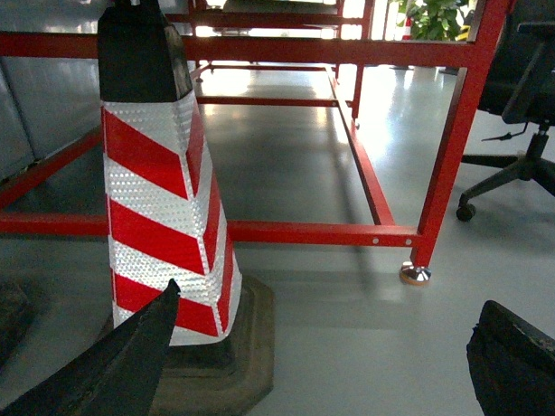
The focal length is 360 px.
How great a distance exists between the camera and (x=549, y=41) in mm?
889

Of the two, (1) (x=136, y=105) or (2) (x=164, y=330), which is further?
(1) (x=136, y=105)

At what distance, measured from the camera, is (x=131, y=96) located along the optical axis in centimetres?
47.1

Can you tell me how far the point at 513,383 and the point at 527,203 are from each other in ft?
4.713

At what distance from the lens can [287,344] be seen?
74.7cm

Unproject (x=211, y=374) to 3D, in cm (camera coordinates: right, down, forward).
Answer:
(-11.8, 30.3, 64.7)

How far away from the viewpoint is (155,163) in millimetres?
502

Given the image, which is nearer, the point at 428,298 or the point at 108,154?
the point at 108,154

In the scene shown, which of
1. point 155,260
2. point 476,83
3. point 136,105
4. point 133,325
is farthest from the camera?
point 476,83

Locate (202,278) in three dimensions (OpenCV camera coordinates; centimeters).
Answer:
(-12.0, 11.2, 57.6)

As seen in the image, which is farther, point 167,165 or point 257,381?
point 257,381

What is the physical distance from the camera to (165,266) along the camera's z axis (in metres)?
0.566

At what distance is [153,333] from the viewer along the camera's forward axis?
0.085 m

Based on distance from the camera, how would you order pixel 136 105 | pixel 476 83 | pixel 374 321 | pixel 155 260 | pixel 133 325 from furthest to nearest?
pixel 374 321, pixel 476 83, pixel 155 260, pixel 136 105, pixel 133 325

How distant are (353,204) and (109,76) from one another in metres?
0.906

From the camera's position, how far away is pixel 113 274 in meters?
0.577

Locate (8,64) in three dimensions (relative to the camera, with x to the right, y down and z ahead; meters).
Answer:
(-0.864, -0.460, 1.194)

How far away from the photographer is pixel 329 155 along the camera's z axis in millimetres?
1637

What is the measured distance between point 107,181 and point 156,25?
0.218 meters

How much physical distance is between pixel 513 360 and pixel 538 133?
140.2 centimetres

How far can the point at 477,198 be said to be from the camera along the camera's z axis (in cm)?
128.4

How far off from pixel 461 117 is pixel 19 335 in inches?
38.81

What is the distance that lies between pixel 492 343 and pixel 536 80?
1.121m
